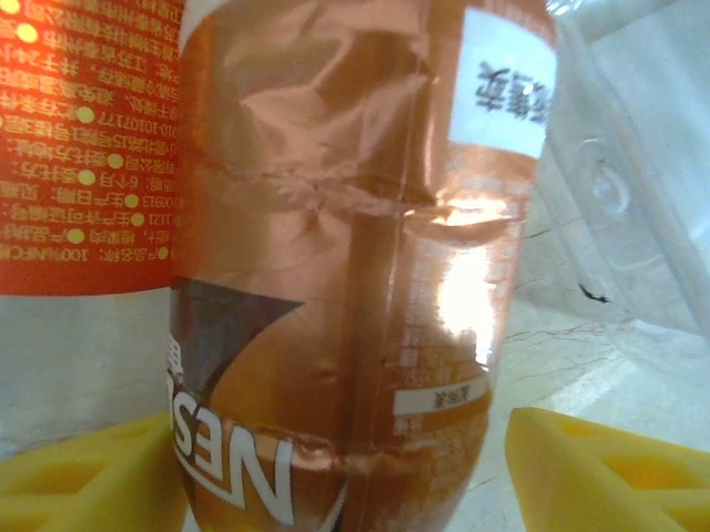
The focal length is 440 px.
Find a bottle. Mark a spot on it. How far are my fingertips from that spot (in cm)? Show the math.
Where the fingertips would meet: pixel (352, 432), depth ≈ 9.3 cm
Bottle: pixel (361, 137), depth ≈ 5.1 cm
Forward = object depth − fingertip depth = 5.1 − 9.3 = -4.2 cm
Right of the fingertips ≈ 0.1 cm
Down from the fingertips ≈ -5.0 cm
Total distance = √(forward² + right² + down²) = √((-4.2)² + 0.1² + (-5.0)²) = 6.5 cm
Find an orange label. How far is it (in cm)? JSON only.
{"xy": [90, 65], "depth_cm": 6.3}
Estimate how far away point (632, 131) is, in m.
0.10
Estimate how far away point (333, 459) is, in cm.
5.6
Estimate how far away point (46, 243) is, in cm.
6.5
